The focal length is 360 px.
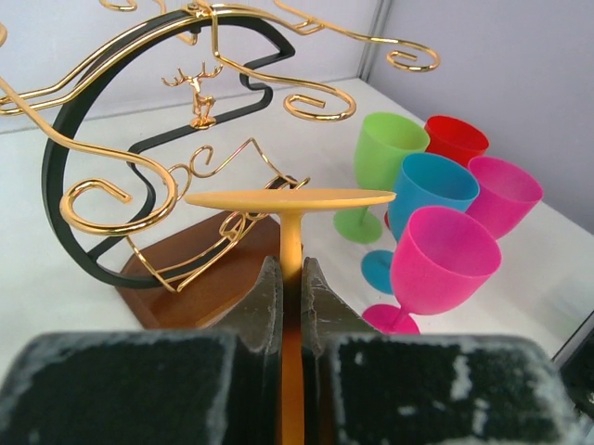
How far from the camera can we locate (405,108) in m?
0.93

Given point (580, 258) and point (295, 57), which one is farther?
point (295, 57)

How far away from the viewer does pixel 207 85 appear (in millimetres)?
746

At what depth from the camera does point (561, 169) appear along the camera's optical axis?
69.3cm

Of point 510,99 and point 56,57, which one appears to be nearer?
point 56,57

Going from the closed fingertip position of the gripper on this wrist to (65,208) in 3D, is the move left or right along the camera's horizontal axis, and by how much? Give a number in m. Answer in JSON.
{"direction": "left", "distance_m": 0.093}

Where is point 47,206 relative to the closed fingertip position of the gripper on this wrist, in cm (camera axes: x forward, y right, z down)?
(9.3, -16.8, -3.0)

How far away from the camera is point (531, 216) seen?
2.116ft

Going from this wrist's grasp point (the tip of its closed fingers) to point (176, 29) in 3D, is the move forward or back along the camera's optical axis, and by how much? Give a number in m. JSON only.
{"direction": "forward", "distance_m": 0.083}

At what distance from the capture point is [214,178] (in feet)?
1.88

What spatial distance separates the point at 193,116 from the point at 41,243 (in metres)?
0.36

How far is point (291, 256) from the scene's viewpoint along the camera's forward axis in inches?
5.15

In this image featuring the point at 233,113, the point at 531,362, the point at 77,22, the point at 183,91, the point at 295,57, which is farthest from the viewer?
the point at 295,57

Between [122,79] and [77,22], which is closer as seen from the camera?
[77,22]

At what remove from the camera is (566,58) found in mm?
635

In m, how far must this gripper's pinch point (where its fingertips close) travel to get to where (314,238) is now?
0.37

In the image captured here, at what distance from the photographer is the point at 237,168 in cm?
59.9

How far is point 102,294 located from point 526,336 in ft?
1.70

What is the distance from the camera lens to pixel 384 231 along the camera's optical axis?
552mm

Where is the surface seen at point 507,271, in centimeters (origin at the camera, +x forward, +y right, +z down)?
(53.5, 31.0, 7.2)

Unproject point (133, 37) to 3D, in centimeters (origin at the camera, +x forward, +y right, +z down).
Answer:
(21.9, -10.2, -11.4)

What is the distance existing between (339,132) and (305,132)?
72 millimetres

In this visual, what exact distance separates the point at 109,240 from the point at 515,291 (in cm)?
51.7

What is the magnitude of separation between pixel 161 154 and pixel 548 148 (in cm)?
72.4

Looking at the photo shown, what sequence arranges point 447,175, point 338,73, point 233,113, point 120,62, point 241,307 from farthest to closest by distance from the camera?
point 338,73, point 447,175, point 233,113, point 120,62, point 241,307

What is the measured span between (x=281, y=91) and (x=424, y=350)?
863 mm

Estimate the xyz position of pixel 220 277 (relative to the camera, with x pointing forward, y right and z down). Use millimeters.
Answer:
(425, -93, 64)
